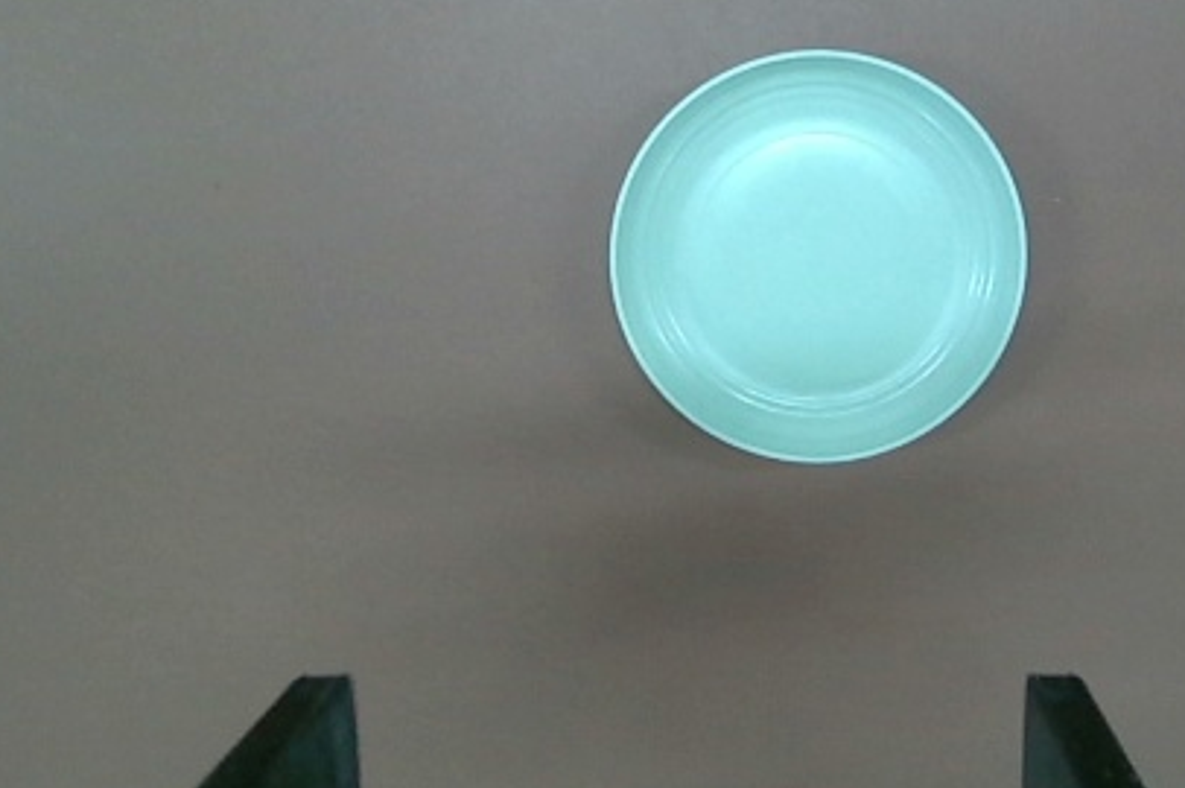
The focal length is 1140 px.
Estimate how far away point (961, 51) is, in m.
0.55
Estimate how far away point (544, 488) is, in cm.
57.4
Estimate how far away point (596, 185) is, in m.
0.56
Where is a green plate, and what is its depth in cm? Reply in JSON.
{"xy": [818, 217], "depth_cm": 55.5}
